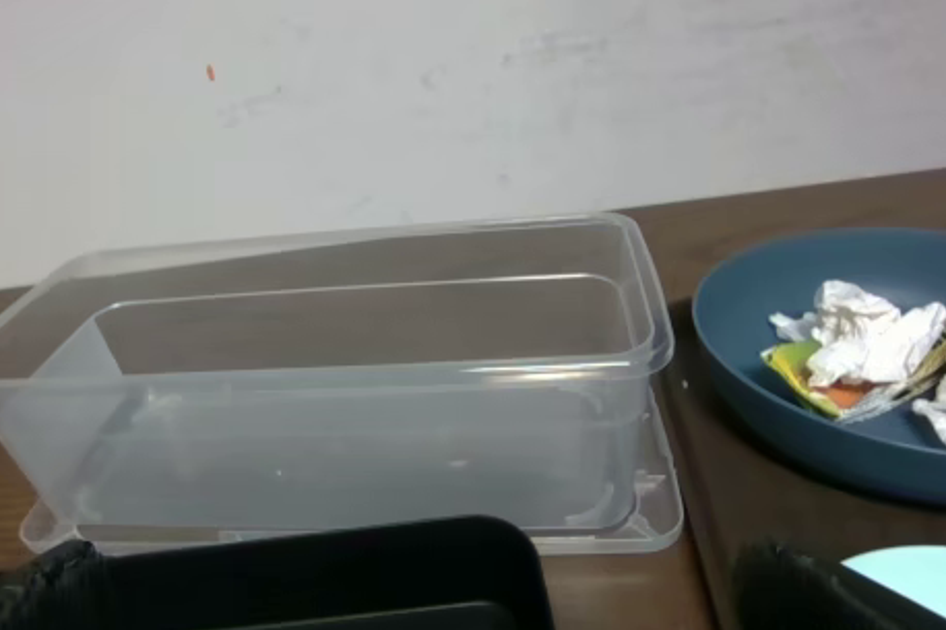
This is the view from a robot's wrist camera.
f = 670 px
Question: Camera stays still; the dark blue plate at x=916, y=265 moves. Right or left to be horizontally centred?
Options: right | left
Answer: left

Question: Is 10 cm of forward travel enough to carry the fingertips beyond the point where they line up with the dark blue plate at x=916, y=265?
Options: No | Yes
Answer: No

